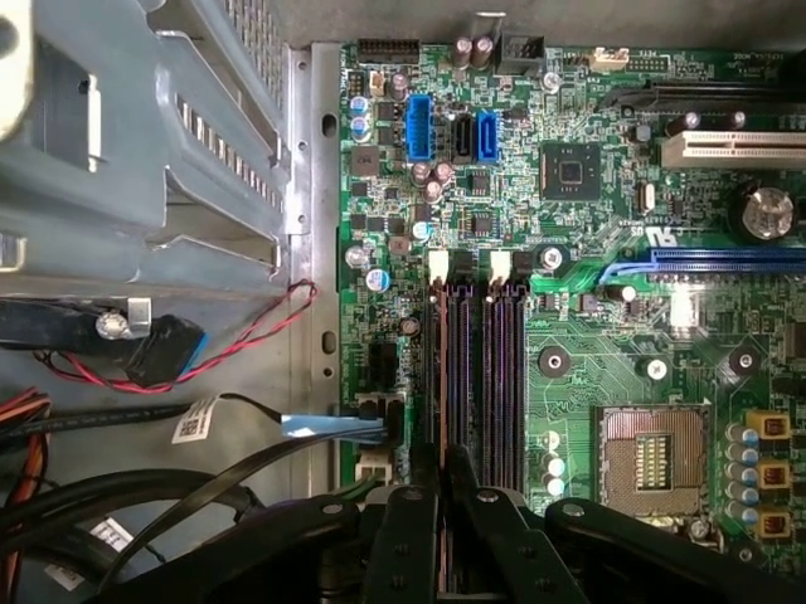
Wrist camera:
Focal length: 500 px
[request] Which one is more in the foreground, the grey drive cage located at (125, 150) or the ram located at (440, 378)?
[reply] the grey drive cage
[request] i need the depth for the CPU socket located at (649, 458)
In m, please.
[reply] 0.189 meters
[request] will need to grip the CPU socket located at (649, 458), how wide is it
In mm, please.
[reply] 42 millimeters
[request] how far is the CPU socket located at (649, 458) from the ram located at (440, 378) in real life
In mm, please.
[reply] 88 millimeters
